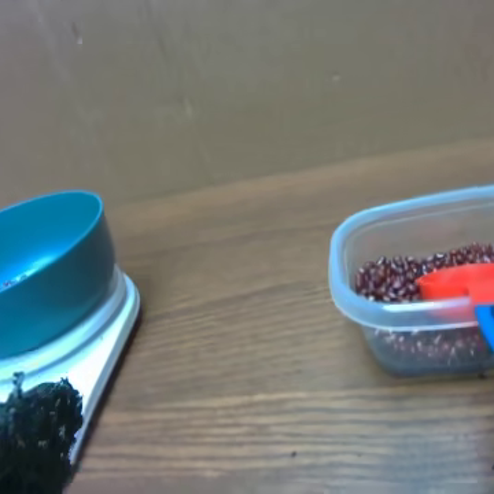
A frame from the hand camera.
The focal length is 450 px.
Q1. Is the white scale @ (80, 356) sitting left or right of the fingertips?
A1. Left.

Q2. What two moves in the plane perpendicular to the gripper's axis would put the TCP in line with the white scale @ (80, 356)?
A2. Left 16.7 centimeters, down 14.5 centimeters.

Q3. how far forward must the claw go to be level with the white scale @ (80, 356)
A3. Roughly 19.8 centimeters.

